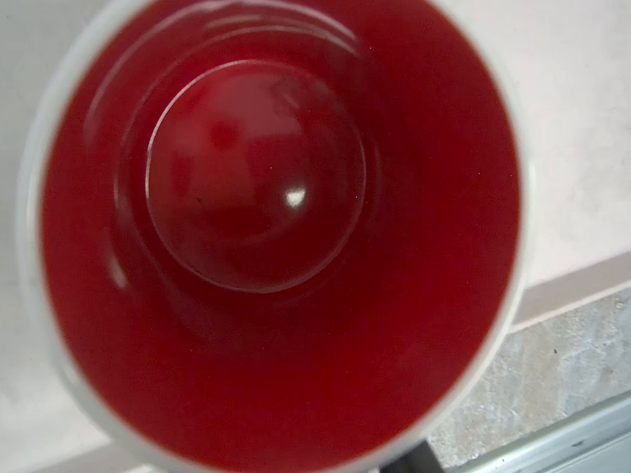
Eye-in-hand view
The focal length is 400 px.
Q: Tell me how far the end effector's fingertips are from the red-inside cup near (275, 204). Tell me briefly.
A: I estimate 6.2 cm.
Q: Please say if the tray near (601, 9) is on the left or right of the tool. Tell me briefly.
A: The tray near (601, 9)? right.
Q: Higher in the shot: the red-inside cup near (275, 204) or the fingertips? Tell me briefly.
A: The red-inside cup near (275, 204) is higher in the shot.
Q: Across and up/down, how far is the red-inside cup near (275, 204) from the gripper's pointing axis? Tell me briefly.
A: It's 0.7 cm left and 2.2 cm up.
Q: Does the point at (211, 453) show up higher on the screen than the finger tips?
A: No.
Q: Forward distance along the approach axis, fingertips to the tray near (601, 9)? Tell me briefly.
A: I'd say 11.2 cm.
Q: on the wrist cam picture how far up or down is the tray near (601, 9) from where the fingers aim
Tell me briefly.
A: Roughly 7.6 cm up.
